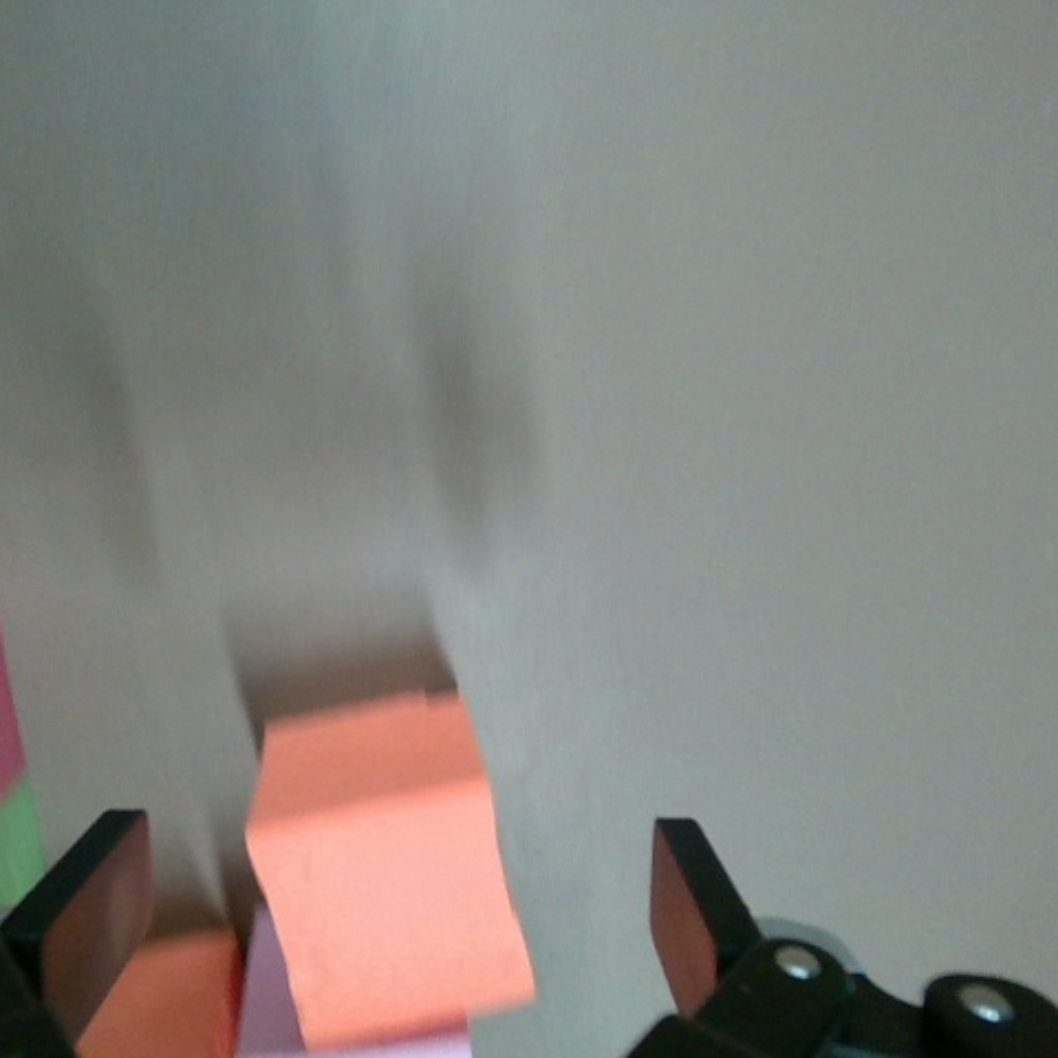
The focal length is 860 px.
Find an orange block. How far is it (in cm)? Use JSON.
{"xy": [373, 838], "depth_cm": 18.5}
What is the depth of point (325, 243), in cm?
22.7
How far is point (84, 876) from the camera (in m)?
0.12
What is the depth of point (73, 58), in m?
0.21
